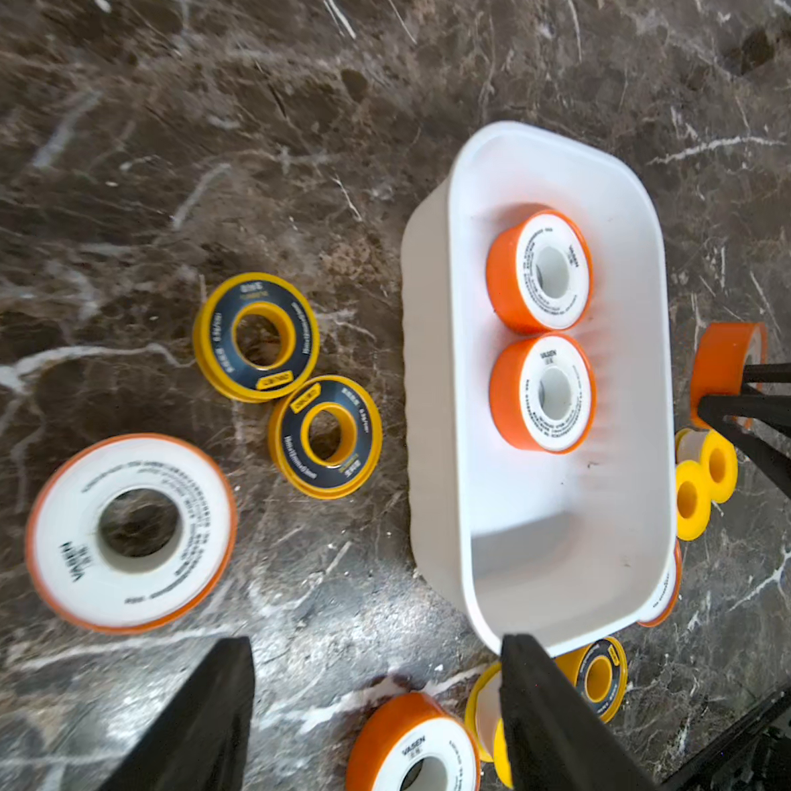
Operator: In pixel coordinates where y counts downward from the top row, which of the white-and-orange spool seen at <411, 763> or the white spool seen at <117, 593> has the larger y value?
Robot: the white-and-orange spool
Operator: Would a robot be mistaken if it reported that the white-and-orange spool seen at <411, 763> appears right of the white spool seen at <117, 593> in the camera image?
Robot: no
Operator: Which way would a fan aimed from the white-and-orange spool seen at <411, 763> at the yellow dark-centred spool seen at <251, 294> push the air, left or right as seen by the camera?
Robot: left
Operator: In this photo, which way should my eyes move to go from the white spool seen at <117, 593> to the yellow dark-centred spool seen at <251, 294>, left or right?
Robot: right
